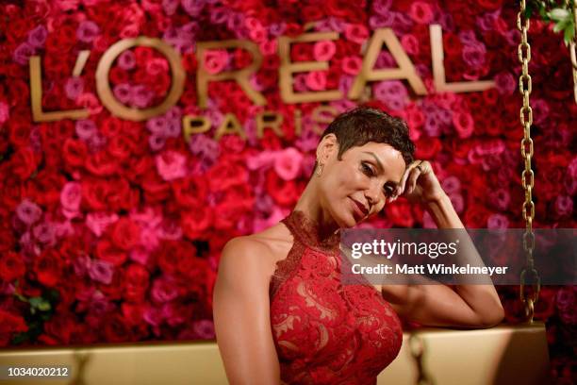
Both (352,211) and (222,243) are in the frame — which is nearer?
(352,211)

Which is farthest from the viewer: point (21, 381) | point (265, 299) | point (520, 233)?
point (520, 233)

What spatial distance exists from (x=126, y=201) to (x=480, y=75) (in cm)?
143

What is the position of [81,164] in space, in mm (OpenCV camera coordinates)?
(-796, -107, 2264)

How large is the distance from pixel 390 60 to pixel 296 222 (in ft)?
3.58

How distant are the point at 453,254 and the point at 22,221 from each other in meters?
1.63

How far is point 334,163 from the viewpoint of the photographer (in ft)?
4.44

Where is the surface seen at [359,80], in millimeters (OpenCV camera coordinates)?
(269, -423, 2227)

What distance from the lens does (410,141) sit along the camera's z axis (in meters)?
1.41

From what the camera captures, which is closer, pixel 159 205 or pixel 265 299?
pixel 265 299

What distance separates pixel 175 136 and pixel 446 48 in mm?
1088

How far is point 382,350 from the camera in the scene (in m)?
1.37

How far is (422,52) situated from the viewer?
2262 mm

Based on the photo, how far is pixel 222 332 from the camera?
1.25 m

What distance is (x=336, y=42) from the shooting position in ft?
7.49

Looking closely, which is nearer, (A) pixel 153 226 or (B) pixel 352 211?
(B) pixel 352 211

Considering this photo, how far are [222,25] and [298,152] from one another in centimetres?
60

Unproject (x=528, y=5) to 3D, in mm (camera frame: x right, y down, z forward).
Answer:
(732, -571, 1795)

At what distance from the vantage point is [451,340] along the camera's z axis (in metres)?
1.58

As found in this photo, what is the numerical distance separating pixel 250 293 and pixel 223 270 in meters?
0.09

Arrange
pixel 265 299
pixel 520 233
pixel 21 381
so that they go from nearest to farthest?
pixel 265 299
pixel 21 381
pixel 520 233

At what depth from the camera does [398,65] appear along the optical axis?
7.30 feet

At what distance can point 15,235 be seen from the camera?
2.29 meters
